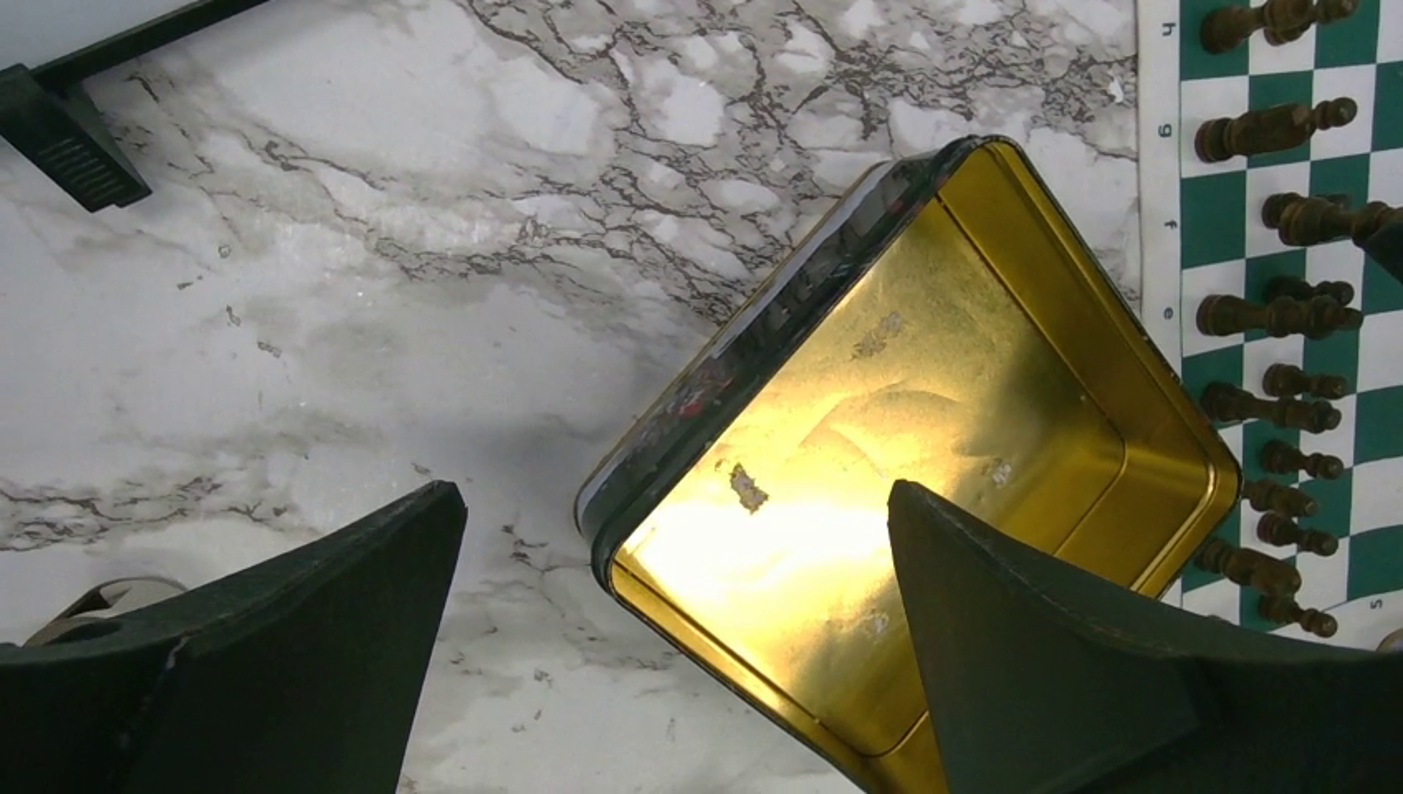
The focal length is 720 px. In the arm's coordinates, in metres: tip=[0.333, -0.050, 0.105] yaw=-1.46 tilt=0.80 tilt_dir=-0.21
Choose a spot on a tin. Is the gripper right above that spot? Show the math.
Tin: at (925, 381)
Where the gripper would land: (597, 431)
Gap right in the image ≈ 0.121 m
Gap up in the image ≈ 0.014 m
Image right, in the arm's axes = (cos(yaw), sin(yaw)) = (cos(-1.46), sin(-1.46)) = (0.111, -0.994)
Image up, in the arm's axes = (-sin(yaw), cos(yaw)) = (0.994, 0.111)
Move = gap right × image right + gap up × image up = 0.121 × (0.111, -0.994) + 0.014 × (0.994, 0.111) = (0.027, -0.119) m
Goal = tip + move = (0.333, -0.050) + (0.027, -0.119) = (0.360, -0.169) m
Distance to move = √(0.027² + (-0.119)²) = 0.122 m
Lined up (within 0.02 m)? 0.122 ≥ 0.02, so no
